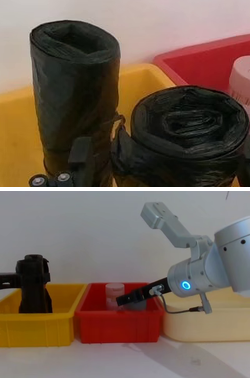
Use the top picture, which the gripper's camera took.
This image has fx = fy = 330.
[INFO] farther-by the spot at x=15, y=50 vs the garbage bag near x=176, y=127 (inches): 6.7
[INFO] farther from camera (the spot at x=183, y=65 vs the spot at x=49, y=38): spot at x=183, y=65
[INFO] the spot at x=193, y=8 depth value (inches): 14.3
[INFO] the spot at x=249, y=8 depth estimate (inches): 15.7
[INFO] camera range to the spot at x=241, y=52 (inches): 15.1
